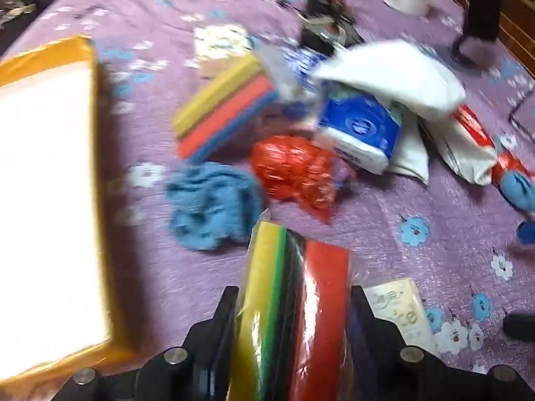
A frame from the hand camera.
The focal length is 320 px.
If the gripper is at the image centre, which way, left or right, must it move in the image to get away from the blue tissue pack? left
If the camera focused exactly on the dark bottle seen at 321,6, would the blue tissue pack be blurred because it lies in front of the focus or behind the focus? in front of the focus
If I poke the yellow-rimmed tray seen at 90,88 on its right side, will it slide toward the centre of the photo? no
